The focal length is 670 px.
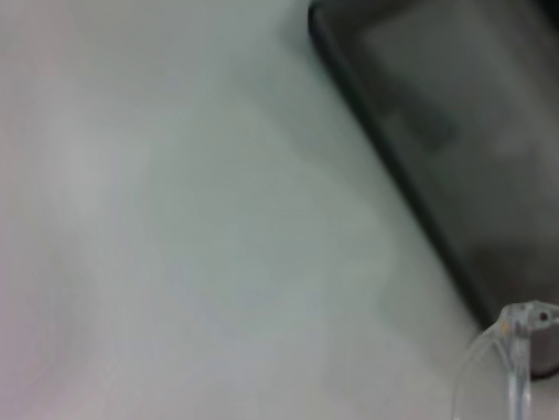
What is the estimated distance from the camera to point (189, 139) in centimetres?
26.6

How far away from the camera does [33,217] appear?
0.26 m

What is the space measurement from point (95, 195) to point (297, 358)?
3.88 inches

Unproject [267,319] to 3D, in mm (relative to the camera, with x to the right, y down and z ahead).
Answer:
(-4, 40, 244)

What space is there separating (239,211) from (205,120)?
0.04 m

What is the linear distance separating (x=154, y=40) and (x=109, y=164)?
57 mm

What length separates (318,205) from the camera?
0.26 metres

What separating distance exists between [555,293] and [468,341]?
0.123 ft

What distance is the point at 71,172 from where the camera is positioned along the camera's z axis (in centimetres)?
26.3

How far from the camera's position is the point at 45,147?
266 millimetres

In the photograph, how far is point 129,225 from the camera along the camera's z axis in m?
0.26

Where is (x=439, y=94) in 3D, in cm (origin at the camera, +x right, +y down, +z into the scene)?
(6.5, -4.7, 26.7)

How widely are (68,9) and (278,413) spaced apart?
184 millimetres

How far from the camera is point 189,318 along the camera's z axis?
0.24m

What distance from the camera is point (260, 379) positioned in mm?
238

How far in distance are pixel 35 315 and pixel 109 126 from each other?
0.253 ft

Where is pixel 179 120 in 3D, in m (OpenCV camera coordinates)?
(-0.040, -0.036, 0.268)

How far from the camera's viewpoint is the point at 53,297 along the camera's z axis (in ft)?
0.81
